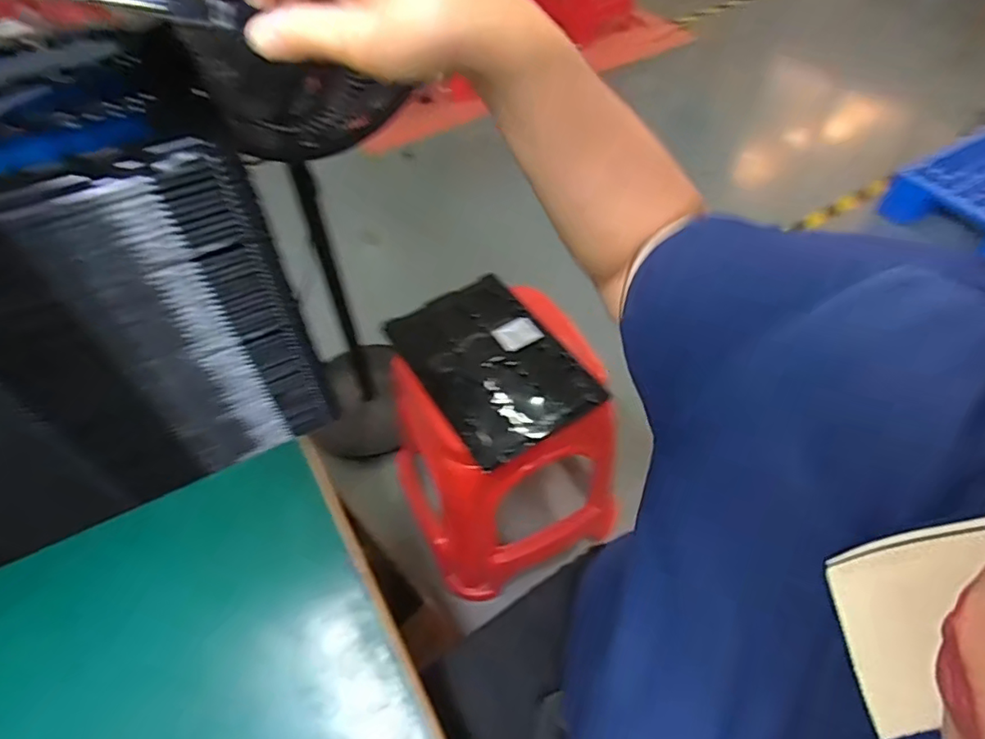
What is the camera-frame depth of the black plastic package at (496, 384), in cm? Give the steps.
Edges: (444, 293), (549, 436)
True span across the line of sight ≈ 28.6 cm
Apparent span = √((549 − 444)² + (436 − 293)²) = 177 px
Focal length ≈ 570 px
Distance = focal length × true span / apparent span = 570 × 28.6 / 177 = 92.1 cm
